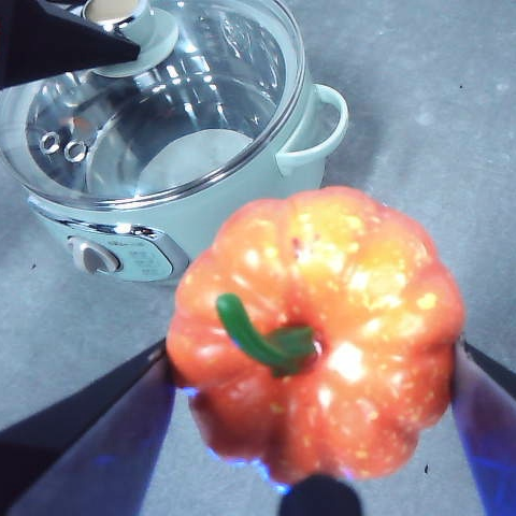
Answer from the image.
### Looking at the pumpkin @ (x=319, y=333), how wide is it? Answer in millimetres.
66 mm

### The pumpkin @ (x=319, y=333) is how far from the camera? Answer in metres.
0.109 m

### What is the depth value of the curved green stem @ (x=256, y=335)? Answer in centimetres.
9.9 cm

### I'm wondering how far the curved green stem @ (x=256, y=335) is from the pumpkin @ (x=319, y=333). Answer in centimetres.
1.7 cm

